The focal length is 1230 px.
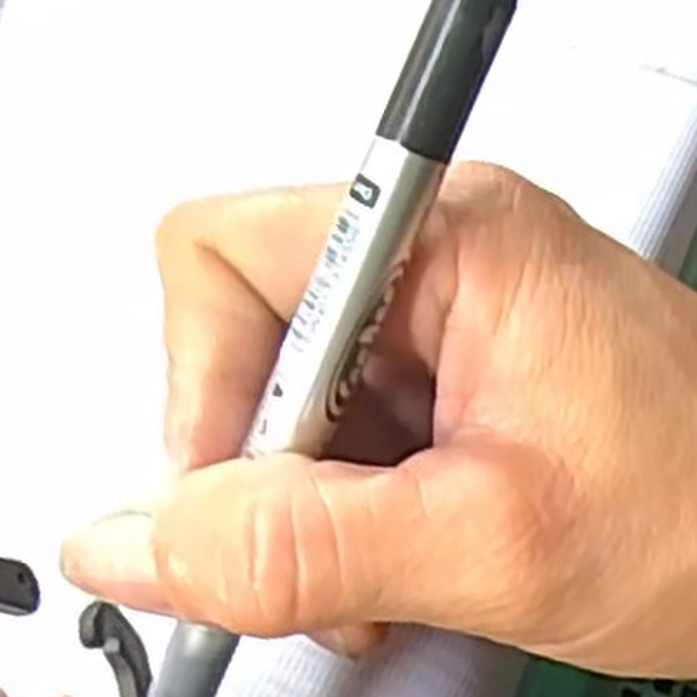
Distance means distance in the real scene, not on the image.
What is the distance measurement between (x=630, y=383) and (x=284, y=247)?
0.048 m

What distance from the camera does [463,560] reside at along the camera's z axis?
144mm

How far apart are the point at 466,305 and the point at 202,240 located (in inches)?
1.40

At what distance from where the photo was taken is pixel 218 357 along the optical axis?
163mm

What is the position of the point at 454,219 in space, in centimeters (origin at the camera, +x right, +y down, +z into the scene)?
(1.4, -1.7, 15.7)

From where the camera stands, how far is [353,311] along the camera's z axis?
152mm

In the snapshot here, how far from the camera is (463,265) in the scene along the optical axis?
0.156m

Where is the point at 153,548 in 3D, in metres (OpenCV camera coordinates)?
(-0.024, 0.024, 0.153)

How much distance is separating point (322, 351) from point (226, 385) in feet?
0.055

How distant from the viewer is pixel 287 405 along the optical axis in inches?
6.13

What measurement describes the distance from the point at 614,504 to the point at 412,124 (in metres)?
0.051

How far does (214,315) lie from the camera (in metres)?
0.163

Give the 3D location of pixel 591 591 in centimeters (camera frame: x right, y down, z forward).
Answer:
(2.9, 2.9, 14.6)

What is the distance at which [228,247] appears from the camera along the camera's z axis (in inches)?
6.35

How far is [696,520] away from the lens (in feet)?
0.488

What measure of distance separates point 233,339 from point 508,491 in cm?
4.2

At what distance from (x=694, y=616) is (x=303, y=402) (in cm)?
5.5

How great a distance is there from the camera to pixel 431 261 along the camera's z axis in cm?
15.7
